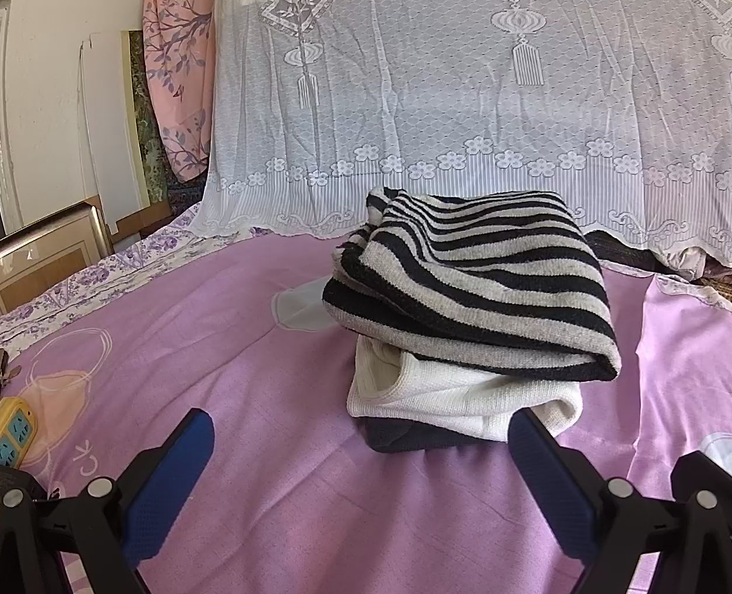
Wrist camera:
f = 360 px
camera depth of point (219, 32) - 68 centimetres.
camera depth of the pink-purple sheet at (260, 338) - 41 centimetres.
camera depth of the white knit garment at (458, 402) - 23 centimetres.
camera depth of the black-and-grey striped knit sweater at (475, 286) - 22 centimetres.
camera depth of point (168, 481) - 7 centimetres.
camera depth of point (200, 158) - 115 centimetres.
